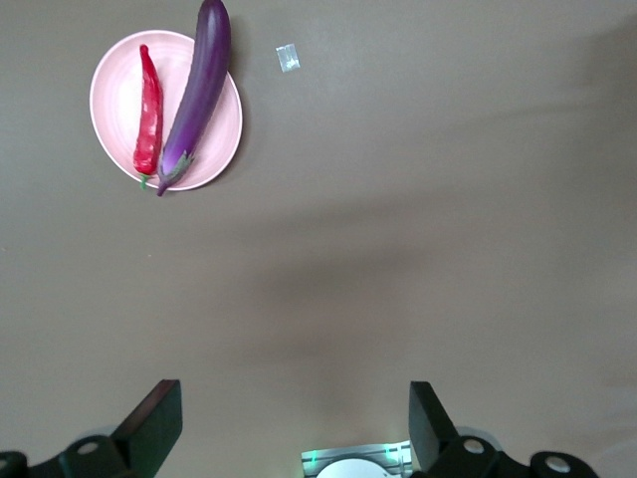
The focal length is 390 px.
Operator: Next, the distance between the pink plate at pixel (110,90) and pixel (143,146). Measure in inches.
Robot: About 3.4 in
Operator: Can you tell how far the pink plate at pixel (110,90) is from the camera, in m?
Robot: About 0.506 m
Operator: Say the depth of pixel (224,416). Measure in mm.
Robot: About 664 mm
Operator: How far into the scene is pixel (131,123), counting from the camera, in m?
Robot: About 0.525 m
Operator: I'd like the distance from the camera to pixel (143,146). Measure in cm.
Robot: About 50.6 cm
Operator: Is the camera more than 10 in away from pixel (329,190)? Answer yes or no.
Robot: Yes
